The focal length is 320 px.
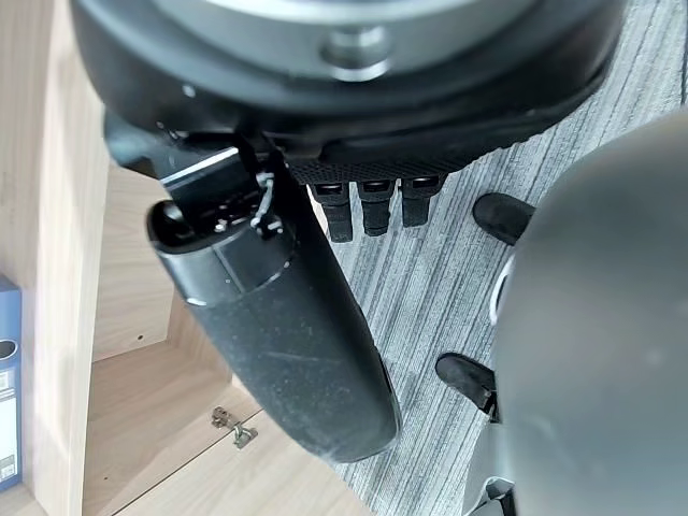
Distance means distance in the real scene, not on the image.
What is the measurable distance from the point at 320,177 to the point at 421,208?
0.087m

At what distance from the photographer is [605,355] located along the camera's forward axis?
0.100 m

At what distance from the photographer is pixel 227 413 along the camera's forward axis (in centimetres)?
67.3

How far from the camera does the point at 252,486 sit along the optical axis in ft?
1.898

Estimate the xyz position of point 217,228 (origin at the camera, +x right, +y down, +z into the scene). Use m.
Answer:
(-0.024, -0.008, 0.062)

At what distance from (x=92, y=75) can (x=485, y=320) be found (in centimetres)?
61.2

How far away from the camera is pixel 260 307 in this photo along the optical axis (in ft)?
0.208

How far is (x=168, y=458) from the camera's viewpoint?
54.8 cm

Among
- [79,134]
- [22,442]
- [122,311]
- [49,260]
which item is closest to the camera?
[79,134]

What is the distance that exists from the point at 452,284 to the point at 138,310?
2.209ft

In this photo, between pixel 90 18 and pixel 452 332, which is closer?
pixel 90 18

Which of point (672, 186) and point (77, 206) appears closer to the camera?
point (672, 186)

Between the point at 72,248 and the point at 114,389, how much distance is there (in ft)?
1.483

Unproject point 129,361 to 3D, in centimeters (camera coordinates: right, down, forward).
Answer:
(-46.7, 20.3, 71.8)

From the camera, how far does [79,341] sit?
1.102 feet

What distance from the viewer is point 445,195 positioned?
0.578 metres

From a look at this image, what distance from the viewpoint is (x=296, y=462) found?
0.663 metres

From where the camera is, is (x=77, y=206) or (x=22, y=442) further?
(x=22, y=442)

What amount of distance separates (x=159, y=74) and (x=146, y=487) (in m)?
0.636

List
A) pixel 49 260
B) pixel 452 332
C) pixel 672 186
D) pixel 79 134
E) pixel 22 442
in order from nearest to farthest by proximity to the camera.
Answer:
1. pixel 672 186
2. pixel 79 134
3. pixel 49 260
4. pixel 22 442
5. pixel 452 332

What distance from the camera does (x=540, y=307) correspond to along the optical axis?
0.121m

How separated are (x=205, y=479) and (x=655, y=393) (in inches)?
25.23

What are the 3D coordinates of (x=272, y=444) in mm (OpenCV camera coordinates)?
(-143, 359, 669)
